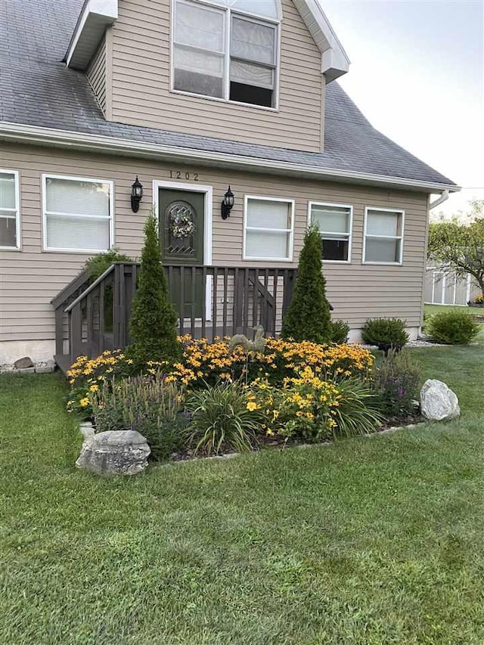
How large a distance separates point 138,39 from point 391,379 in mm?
5948

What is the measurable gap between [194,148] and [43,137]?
2055mm

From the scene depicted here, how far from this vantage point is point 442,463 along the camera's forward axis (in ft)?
11.3

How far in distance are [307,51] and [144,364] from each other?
21.2 ft

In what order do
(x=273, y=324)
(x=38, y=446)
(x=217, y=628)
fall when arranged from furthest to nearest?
(x=273, y=324)
(x=38, y=446)
(x=217, y=628)

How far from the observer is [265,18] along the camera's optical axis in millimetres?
7484

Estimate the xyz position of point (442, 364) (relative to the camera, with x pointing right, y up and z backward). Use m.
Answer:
(3.18, -0.66, -7.29)

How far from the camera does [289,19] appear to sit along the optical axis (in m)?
7.68

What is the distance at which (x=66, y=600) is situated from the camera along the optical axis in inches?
75.2

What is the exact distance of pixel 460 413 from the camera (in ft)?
15.3

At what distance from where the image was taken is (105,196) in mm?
6652

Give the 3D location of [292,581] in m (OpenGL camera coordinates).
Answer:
(0.23, -1.17, -2.08)

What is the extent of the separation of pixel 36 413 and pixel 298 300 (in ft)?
9.96

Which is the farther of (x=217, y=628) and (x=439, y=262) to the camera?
(x=439, y=262)

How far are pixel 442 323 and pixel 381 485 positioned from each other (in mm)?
7457

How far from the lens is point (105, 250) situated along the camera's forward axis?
22.0 feet

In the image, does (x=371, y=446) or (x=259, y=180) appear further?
(x=259, y=180)

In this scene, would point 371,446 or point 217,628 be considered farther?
point 371,446

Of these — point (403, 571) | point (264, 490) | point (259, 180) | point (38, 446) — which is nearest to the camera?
point (403, 571)

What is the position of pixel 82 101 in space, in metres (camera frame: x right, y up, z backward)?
(-2.40, 3.31, -6.89)

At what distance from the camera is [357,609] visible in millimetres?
1929

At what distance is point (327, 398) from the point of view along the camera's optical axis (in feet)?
12.7

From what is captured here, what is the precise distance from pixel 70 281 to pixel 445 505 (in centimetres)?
551
